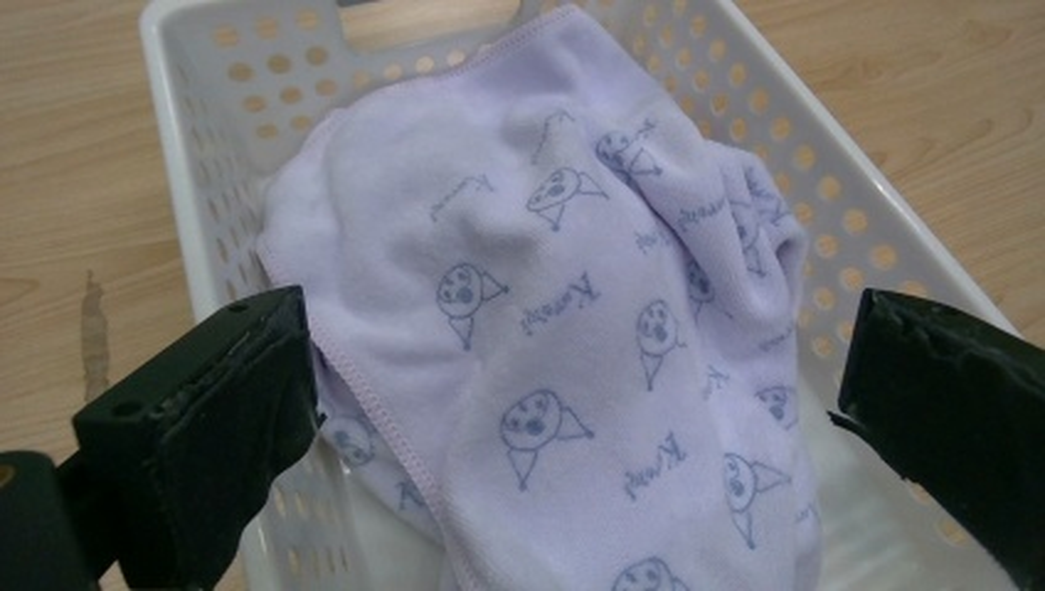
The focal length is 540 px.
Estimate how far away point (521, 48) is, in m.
0.238
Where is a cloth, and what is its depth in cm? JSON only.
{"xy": [543, 252], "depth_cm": 17.0}
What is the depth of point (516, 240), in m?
0.175
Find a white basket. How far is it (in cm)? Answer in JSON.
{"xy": [255, 65], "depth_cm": 20.8}
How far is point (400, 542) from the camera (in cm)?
18.6
